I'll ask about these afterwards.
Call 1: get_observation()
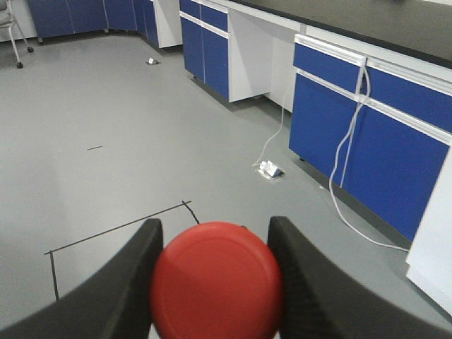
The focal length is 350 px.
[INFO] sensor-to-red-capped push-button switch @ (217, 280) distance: 0.3 ft
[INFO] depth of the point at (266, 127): 7.2 ft
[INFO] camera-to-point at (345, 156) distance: 4.9 ft
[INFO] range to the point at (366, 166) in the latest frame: 4.6 ft
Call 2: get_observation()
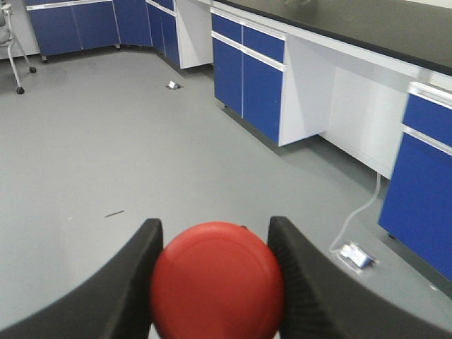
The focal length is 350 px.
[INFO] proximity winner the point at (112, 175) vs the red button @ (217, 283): the red button @ (217, 283)
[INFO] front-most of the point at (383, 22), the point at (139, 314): the point at (139, 314)
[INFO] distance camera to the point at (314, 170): 6.0 ft
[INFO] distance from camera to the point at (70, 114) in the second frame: 8.2 ft
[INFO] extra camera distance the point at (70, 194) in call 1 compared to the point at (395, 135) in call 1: 1.6 ft
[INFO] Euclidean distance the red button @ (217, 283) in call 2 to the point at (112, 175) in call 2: 6.1 ft
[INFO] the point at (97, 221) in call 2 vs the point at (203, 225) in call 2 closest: the point at (203, 225) in call 2
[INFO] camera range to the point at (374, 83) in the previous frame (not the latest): 4.1 ft
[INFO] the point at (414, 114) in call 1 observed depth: 3.8 ft
